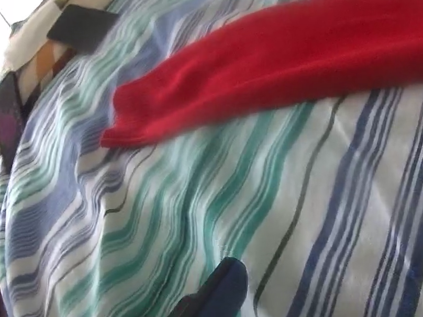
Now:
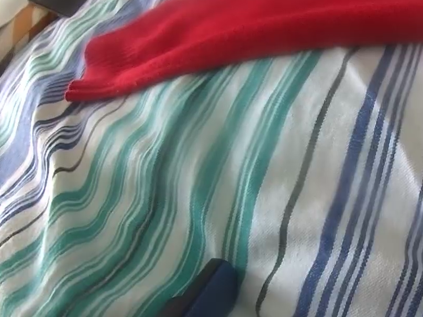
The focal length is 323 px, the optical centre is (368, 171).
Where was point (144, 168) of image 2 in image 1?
[177, 209]
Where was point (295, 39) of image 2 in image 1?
[292, 90]
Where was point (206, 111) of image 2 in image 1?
[223, 160]
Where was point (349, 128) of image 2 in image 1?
[337, 173]
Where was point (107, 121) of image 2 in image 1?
[143, 167]
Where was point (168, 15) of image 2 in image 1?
[184, 65]
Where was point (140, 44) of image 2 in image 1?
[162, 93]
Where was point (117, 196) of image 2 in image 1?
[157, 232]
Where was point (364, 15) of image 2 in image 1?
[350, 62]
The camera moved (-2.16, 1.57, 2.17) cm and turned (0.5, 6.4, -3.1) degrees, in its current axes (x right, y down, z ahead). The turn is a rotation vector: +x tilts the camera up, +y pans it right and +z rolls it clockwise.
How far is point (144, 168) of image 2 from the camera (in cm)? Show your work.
In image 1: (177, 209)
Lens distortion: too large to triangulate
Depth ≈ 10.6 cm
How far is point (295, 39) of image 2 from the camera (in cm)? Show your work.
In image 1: (292, 90)
Lens distortion: too large to triangulate
Depth ≈ 13.2 cm
